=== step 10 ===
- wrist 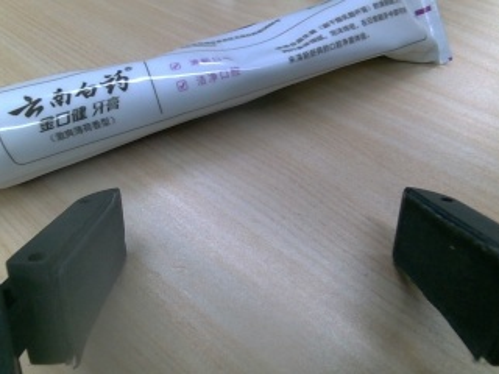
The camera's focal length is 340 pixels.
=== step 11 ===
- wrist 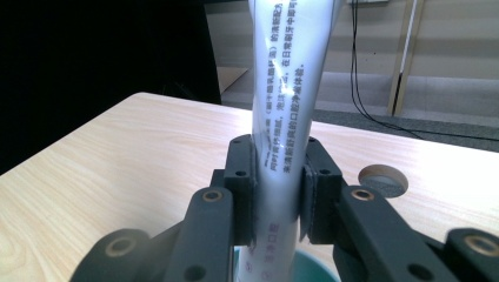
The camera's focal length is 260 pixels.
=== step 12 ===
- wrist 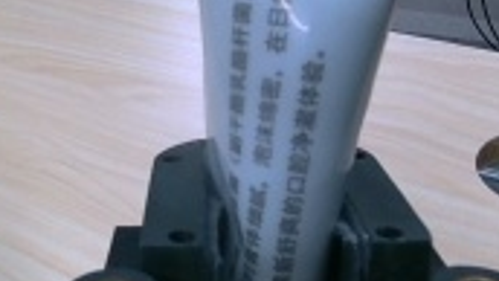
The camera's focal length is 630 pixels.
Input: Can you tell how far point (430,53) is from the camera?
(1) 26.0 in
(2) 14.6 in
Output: (2)
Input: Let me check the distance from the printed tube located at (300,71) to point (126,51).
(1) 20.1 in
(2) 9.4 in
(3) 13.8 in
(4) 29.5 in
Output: (3)
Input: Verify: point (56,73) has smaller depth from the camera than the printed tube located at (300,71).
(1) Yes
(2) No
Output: (2)
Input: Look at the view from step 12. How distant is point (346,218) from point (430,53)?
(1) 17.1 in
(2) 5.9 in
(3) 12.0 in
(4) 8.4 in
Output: (3)
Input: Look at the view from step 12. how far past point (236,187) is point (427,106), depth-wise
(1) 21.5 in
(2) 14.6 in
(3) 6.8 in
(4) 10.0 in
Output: (4)
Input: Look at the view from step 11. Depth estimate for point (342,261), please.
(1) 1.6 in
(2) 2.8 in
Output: (2)
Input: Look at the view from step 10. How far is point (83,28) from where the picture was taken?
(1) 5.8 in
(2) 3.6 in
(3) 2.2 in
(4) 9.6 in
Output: (1)
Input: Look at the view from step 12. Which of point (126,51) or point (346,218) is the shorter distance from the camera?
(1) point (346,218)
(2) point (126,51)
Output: (1)
